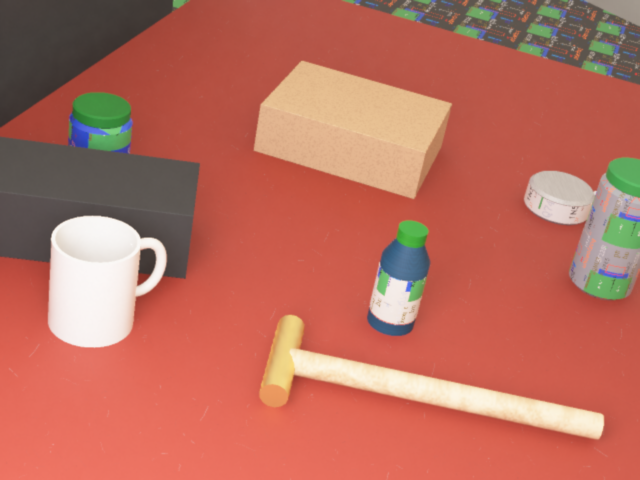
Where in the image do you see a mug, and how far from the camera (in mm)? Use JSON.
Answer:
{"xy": [97, 289], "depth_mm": 1016}

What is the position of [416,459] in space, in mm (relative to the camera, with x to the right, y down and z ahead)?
(86, 196, 996)

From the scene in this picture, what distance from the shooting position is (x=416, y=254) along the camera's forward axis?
1.104 metres

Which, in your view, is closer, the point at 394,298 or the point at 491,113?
the point at 394,298

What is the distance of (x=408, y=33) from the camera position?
6.156ft

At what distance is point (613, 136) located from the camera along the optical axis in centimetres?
166.1

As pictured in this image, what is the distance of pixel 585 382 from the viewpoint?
1.135m

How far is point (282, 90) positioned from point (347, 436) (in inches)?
22.71

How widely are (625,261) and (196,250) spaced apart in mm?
476

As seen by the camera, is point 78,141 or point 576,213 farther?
point 576,213

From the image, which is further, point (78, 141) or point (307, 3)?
point (307, 3)

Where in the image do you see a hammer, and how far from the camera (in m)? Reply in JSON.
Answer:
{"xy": [410, 387], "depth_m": 1.048}

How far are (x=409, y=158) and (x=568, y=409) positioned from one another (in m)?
0.431

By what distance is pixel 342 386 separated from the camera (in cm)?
106.4

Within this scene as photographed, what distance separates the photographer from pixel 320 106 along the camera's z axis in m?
1.420

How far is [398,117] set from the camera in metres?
1.432

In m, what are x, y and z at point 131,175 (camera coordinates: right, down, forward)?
(-0.199, -0.068, 1.174)

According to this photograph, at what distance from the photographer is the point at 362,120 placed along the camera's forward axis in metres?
1.406

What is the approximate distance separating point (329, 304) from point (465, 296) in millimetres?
161
